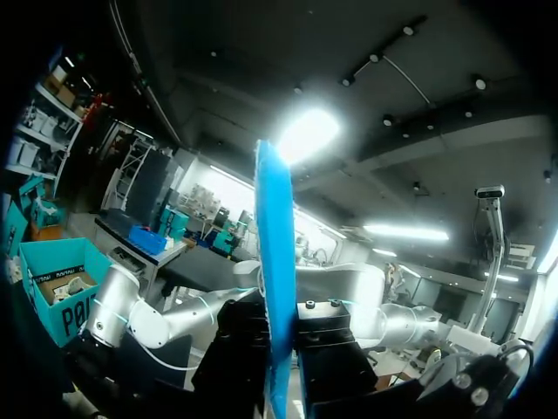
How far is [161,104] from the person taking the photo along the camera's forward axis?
271.9 cm

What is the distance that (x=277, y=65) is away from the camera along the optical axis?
1.751 m

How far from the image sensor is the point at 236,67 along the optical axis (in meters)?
1.962

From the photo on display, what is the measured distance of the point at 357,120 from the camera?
213.8 centimetres

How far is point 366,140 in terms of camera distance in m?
2.402

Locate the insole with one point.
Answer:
[276,288]

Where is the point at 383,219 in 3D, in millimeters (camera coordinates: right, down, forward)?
(2780, 182, 4590)

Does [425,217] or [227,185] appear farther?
[227,185]

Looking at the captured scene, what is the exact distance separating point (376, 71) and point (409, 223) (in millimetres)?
3833

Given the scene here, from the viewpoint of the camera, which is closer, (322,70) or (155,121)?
(322,70)

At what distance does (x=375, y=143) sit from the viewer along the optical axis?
236.0 cm

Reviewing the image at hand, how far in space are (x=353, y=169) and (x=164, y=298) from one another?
323.5 centimetres

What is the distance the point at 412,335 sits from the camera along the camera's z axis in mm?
331

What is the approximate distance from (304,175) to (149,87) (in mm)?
3984

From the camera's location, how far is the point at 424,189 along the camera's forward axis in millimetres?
2705

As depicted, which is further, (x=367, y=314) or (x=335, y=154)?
(x=335, y=154)

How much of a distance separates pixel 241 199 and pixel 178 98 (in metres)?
2.980

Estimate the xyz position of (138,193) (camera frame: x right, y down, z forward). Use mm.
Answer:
(-1484, -201, 1461)
